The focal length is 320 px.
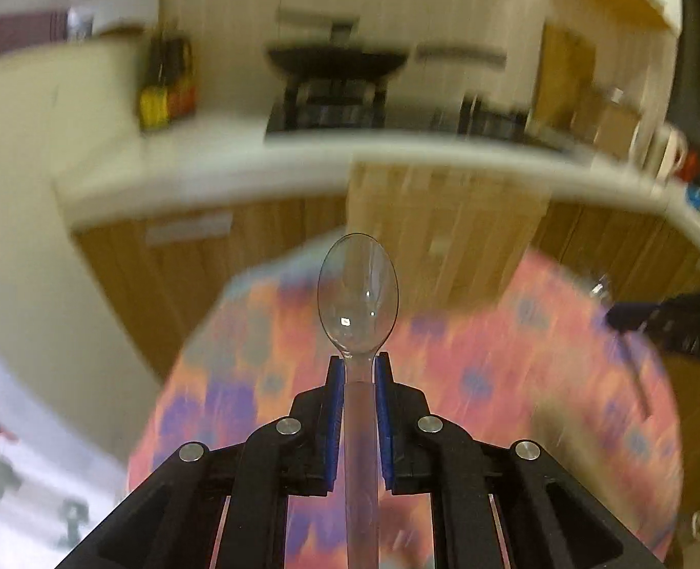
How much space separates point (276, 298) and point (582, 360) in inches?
14.59

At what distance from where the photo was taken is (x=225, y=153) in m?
0.405

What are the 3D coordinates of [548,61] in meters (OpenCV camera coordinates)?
(0.739, -0.848, 0.783)

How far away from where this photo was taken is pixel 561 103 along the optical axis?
89.0 centimetres

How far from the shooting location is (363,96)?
0.629 meters

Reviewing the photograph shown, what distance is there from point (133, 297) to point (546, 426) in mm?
649

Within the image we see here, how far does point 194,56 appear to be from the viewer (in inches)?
26.02

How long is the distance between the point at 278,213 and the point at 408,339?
266 millimetres

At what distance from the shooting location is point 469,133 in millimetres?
572

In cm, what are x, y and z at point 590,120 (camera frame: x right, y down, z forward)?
(80.6, -56.2, 72.0)

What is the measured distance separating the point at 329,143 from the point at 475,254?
28.2 centimetres

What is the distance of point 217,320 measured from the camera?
0.312m

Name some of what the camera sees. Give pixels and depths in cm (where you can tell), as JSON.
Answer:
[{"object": "clear plastic spoon", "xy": [359, 294]}, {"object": "white kitchen counter", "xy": [309, 163], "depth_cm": 39.2}, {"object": "pan", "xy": [335, 61], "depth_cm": 47.2}]

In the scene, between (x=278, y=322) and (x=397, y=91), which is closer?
(x=278, y=322)

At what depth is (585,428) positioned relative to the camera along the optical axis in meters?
0.229

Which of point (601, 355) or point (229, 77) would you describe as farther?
point (229, 77)

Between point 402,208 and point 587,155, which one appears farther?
point 587,155

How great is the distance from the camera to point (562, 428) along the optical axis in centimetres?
23.3
